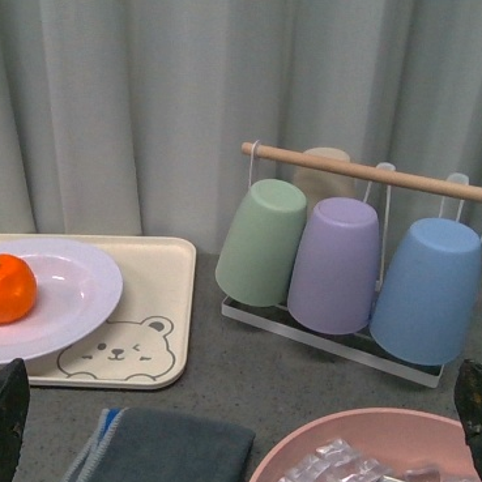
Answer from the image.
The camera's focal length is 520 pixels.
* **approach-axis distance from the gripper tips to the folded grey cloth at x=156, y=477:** 17.4 cm
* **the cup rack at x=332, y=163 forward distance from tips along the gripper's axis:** 40.6 cm
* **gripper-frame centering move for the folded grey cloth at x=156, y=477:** 3.3 cm left, 26.5 cm down
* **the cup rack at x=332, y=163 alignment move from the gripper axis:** 13.0 cm right, 10.6 cm down
